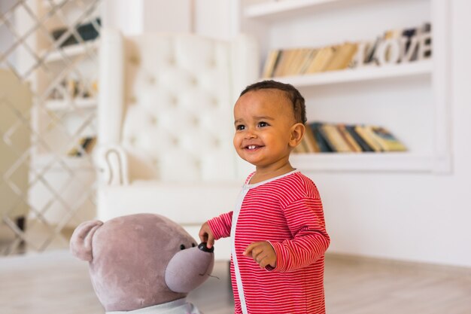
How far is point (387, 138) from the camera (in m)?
3.170
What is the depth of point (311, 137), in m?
3.430
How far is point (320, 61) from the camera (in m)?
3.379
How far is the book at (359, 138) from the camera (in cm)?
323.0
